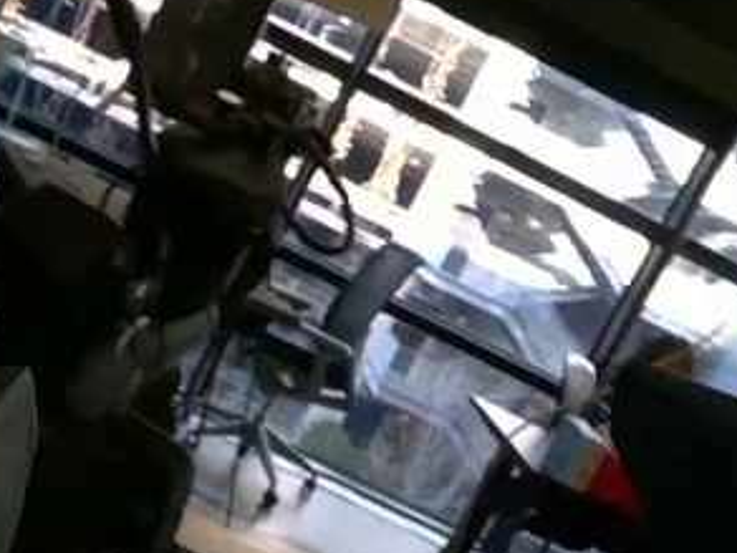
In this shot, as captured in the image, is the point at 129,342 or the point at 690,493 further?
the point at 129,342

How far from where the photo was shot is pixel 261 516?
9.942 feet

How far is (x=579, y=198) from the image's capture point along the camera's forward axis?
3.716 m

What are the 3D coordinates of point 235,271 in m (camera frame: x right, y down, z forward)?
(-0.069, -0.003, 0.415)

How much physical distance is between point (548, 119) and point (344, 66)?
924 mm

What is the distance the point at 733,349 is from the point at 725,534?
13.336 ft

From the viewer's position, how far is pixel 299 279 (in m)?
3.639

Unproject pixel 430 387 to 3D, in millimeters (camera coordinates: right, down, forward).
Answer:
(249, 469, 3556)

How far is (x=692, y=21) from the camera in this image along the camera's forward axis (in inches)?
131.86

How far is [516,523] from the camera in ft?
8.486

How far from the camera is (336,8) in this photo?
349.3 cm

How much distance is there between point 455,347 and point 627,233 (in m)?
0.905

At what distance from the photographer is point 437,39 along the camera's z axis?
11.785 feet

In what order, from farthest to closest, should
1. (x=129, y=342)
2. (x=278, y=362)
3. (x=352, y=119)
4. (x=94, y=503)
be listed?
(x=352, y=119) → (x=278, y=362) → (x=94, y=503) → (x=129, y=342)

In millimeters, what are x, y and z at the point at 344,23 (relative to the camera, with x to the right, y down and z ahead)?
(-111, -1085, 3502)

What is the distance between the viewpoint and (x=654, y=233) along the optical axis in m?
3.759

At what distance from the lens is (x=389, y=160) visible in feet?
11.876

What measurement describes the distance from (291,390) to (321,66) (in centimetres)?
138.5

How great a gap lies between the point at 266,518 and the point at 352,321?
2.783 ft

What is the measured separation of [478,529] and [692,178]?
198.4cm

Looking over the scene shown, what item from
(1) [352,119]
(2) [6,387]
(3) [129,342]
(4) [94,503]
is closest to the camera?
(2) [6,387]
